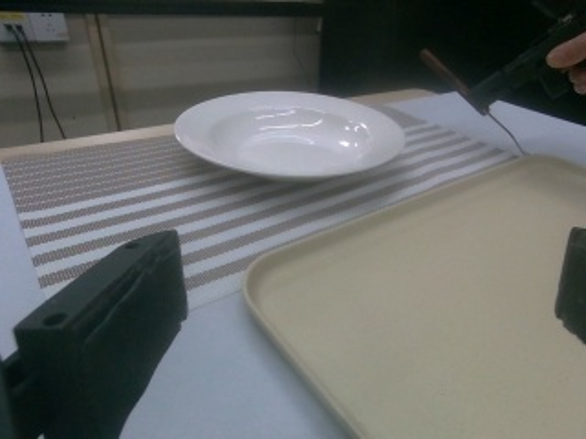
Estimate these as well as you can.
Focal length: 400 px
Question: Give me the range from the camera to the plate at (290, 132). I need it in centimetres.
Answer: 43.5 cm

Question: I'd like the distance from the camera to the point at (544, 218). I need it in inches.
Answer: 12.3 in

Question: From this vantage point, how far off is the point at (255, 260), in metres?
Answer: 0.240 m

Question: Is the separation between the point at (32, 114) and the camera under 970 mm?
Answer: No

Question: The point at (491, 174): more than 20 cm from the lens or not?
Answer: Yes

